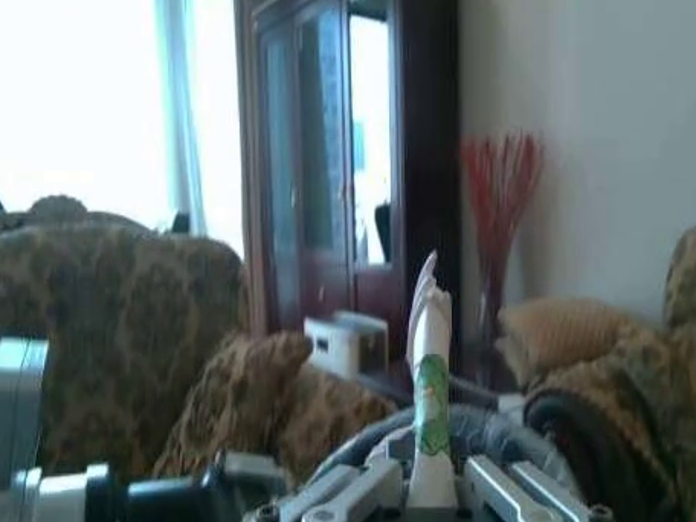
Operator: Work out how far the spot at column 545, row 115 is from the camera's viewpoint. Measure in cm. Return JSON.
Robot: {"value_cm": 222}
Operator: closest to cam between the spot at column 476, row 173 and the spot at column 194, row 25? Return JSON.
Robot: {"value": "spot at column 476, row 173"}
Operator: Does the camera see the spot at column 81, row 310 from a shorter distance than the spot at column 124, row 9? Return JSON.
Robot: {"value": true}
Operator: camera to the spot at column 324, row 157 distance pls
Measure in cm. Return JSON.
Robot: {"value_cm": 298}
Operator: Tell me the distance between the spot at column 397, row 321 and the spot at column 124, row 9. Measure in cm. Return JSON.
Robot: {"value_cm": 248}
